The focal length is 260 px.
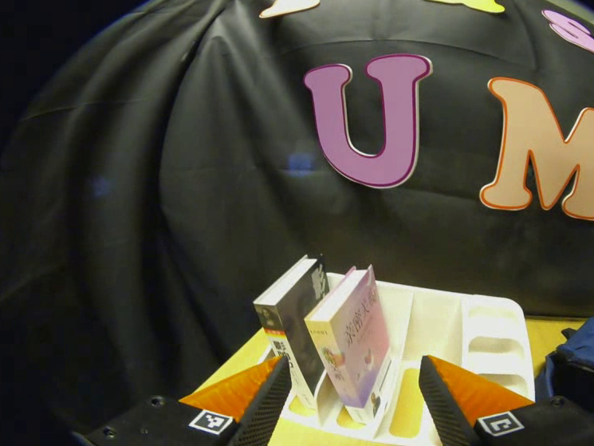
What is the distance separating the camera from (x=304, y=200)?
0.590 m

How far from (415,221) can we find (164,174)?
1.977 feet

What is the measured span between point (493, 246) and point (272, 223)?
1.701 ft

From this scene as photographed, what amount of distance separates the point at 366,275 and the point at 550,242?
16.87 inches

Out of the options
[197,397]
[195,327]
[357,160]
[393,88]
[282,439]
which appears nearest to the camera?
[197,397]

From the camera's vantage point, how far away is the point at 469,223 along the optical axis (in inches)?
16.58

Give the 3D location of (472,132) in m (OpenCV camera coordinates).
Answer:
(0.295, -0.198, 0.352)

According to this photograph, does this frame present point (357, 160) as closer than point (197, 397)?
No

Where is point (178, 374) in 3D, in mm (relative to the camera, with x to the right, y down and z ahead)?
(-395, 481, 585)

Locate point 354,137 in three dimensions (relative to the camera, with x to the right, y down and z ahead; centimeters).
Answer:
(10.5, -19.6, 47.6)

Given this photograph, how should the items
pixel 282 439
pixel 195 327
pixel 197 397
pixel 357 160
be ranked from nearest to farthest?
1. pixel 197 397
2. pixel 282 439
3. pixel 357 160
4. pixel 195 327

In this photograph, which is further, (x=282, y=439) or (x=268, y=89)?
(x=268, y=89)

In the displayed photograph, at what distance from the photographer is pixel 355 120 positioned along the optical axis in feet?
1.518

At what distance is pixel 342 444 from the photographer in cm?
22.7

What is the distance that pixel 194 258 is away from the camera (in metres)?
0.633

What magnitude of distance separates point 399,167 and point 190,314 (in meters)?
0.675

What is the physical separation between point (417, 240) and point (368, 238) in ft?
0.359

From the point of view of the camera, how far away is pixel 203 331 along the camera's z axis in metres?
0.672

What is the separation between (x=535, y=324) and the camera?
0.377 metres

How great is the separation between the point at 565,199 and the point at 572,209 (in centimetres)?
3.3

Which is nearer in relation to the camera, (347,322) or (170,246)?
(347,322)

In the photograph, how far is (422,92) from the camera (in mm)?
369

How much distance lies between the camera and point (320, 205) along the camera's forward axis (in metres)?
0.576
